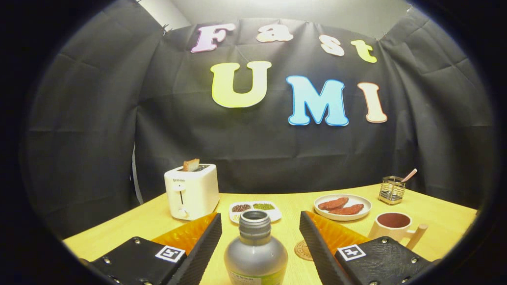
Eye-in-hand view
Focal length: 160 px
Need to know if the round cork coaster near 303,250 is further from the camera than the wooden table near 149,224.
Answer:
no
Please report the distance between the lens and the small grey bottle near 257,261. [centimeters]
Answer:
It's 11.0cm away.
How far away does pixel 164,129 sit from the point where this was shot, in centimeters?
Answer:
Roughly 73.0cm from the viewpoint.
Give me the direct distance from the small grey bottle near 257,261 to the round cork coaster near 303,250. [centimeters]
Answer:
My estimate is 18.6cm.
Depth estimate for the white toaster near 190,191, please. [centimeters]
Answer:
Close to 37.2cm.
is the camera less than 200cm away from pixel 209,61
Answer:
yes
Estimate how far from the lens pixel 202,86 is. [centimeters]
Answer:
Roughly 73.7cm.
